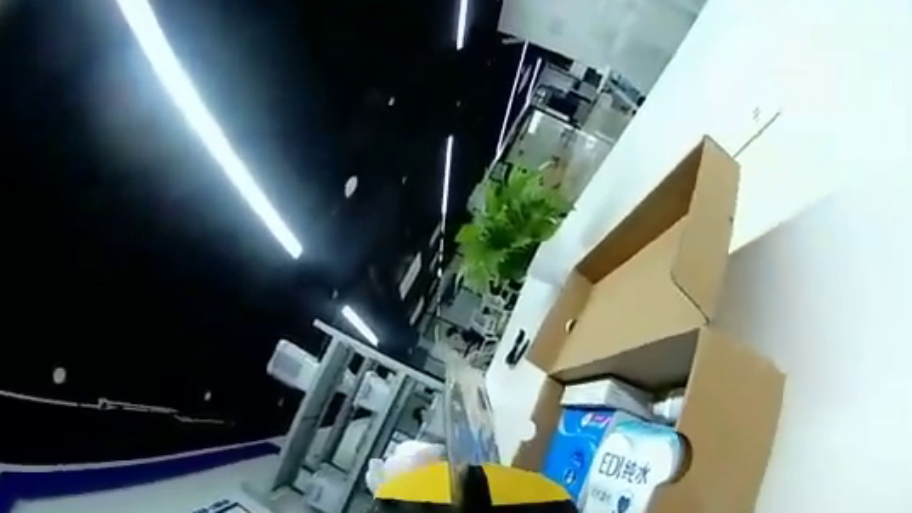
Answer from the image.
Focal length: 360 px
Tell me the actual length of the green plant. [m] 0.357
